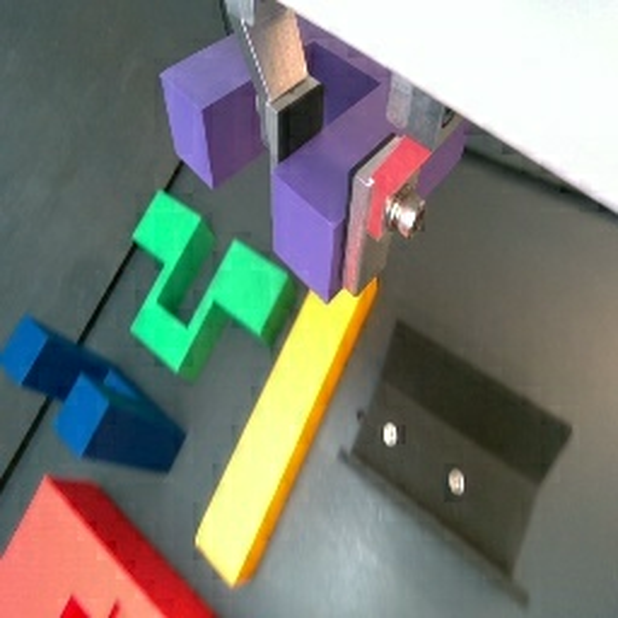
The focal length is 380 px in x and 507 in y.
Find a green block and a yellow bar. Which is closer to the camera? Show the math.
Green block: at (247, 288), depth ~ 32.0 cm
Yellow bar: at (242, 517), depth ~ 26.2 cm
Compare the depths: 26.2 < 32.0
Closer to the camera: yellow bar
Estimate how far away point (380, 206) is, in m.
0.115
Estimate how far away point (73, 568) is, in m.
0.261
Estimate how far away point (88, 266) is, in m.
0.372
